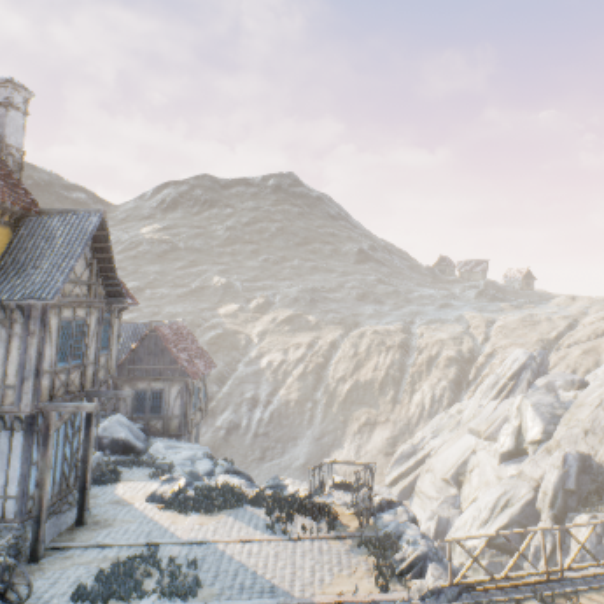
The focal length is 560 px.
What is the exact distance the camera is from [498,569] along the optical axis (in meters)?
31.3

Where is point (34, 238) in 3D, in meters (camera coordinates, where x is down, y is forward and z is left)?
(-2.13, 18.44, 8.32)

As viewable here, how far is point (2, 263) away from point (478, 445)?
36.9 m

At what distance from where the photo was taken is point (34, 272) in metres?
17.6

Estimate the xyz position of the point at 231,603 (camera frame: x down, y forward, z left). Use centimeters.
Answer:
(672, 1459, 149)

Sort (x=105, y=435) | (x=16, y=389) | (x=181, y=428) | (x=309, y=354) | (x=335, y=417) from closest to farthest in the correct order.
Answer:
(x=16, y=389) < (x=105, y=435) < (x=181, y=428) < (x=335, y=417) < (x=309, y=354)

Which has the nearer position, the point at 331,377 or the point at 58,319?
the point at 58,319

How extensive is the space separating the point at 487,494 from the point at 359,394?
25.4m

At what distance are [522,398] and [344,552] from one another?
29.2 meters

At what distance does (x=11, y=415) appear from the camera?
17.2 meters

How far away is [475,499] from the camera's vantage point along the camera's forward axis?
133 feet

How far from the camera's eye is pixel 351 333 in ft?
253

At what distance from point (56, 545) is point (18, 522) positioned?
1.56 meters

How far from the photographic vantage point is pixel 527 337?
221 feet

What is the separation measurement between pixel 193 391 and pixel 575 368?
38867mm

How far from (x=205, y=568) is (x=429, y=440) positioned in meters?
38.3

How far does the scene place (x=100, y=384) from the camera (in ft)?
81.2

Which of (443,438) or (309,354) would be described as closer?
(443,438)

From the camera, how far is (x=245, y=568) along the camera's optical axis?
16.7 metres

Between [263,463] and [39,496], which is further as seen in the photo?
[263,463]

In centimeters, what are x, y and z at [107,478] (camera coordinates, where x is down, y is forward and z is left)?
(670, 2478, 753)

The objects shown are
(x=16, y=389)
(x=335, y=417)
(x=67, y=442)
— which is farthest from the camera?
(x=335, y=417)

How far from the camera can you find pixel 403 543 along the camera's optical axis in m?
17.2
